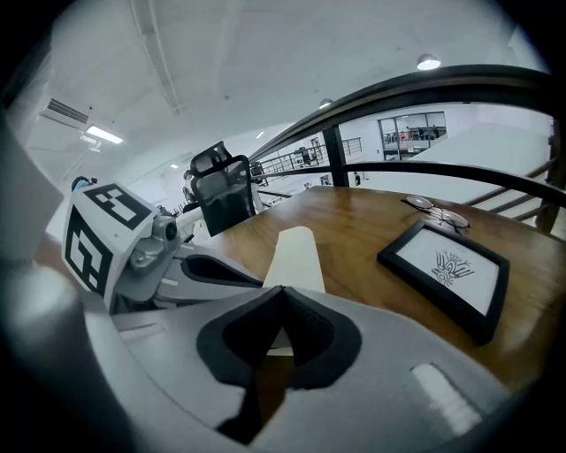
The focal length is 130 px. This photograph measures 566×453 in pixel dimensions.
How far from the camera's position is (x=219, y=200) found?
0.892 metres

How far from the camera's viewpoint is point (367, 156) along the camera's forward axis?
556.7 centimetres

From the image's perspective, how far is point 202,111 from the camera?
272.5cm

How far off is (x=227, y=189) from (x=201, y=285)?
0.878 m

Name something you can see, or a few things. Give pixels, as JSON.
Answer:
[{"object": "case", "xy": [294, 254]}]

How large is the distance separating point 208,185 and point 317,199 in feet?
2.751

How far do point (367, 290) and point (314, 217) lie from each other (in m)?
0.207

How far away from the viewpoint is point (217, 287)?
111mm

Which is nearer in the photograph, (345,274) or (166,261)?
(166,261)

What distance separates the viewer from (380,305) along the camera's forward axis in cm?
10.3

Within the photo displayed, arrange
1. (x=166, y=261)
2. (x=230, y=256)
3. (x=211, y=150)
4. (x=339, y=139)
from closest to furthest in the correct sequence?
(x=166, y=261) → (x=230, y=256) → (x=339, y=139) → (x=211, y=150)

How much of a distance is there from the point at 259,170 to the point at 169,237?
5100 millimetres

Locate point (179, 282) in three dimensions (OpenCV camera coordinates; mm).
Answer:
(-91, 52, 92)

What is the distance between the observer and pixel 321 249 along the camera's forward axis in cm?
20.7

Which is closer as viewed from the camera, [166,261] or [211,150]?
[166,261]

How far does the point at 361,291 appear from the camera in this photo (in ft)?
0.411

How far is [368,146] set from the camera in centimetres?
535.7

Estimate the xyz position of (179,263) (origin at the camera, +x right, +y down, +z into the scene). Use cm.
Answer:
(-10.5, 4.1, 11.0)
